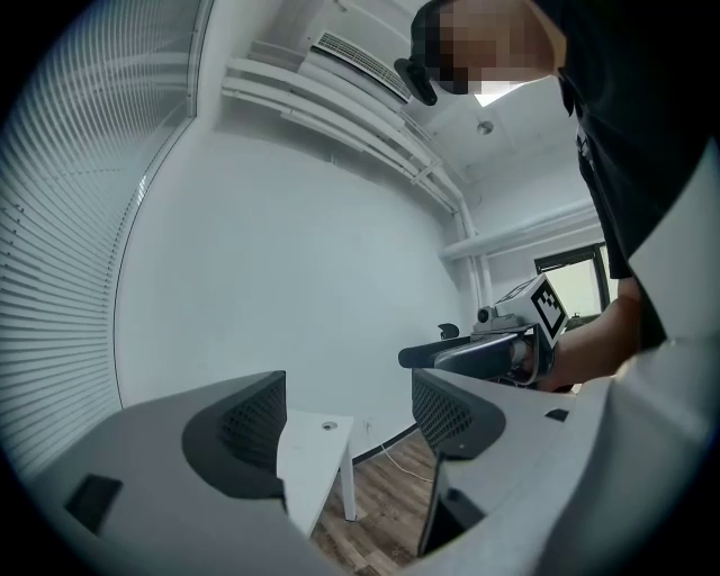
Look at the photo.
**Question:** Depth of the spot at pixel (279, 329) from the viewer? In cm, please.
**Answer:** approximately 94 centimetres

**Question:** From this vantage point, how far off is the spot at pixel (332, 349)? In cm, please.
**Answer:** approximately 111 centimetres

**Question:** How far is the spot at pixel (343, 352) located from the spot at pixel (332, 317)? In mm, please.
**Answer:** approximately 261 millimetres

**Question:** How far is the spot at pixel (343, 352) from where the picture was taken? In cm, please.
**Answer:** approximately 115 centimetres

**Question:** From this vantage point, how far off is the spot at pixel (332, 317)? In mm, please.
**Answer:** approximately 1150 millimetres

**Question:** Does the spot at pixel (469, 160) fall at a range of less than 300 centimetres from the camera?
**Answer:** yes

